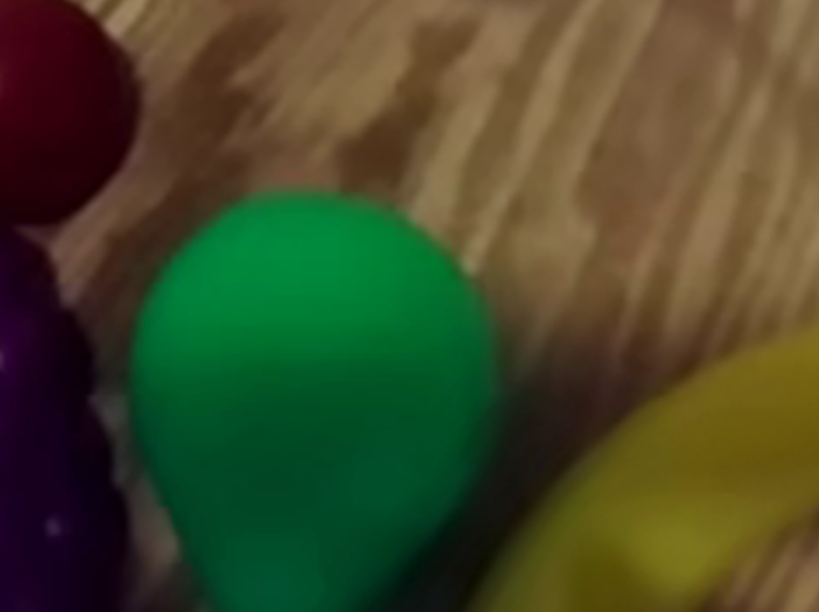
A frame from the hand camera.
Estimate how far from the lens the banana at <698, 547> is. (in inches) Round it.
9 inches.
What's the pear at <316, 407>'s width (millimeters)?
68 millimeters.
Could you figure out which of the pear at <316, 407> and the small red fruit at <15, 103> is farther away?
The small red fruit.
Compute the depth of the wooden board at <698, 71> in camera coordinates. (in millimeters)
275 millimeters.
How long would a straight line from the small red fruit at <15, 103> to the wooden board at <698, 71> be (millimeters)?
143 millimeters.
